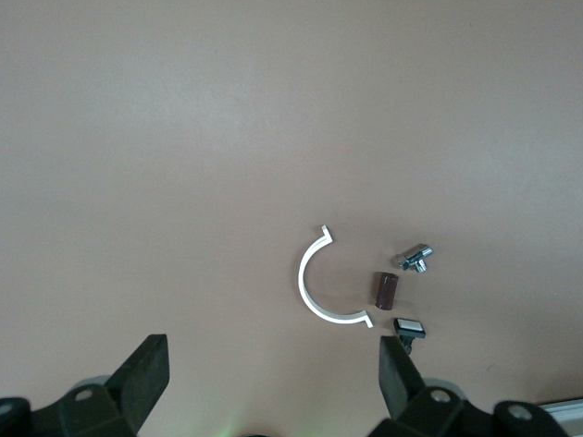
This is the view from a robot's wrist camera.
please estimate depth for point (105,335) 27.1 in
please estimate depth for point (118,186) 25.3 in
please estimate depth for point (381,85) 23.3 in
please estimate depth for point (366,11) 22.6 in
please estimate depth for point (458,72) 22.9 in
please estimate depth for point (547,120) 23.0 in
